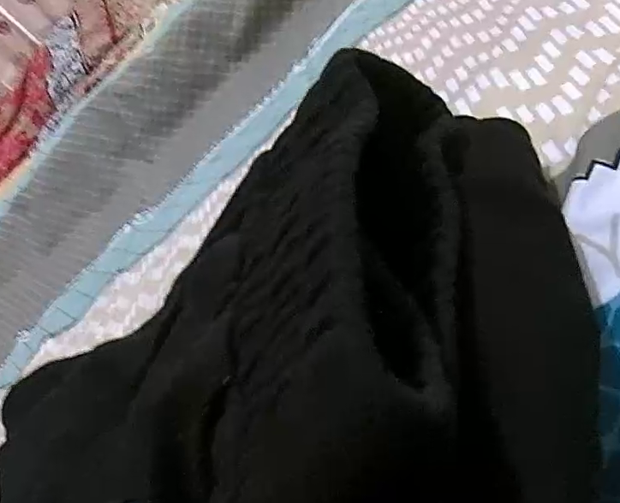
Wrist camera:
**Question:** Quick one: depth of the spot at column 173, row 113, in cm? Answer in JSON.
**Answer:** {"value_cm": 69.1}

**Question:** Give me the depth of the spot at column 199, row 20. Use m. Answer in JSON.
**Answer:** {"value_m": 0.657}

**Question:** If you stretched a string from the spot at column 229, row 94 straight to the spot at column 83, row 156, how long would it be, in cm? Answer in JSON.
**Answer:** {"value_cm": 22.3}

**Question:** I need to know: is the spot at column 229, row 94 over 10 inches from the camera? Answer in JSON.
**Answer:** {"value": true}

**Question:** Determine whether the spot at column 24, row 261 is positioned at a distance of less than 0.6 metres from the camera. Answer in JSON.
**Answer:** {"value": false}

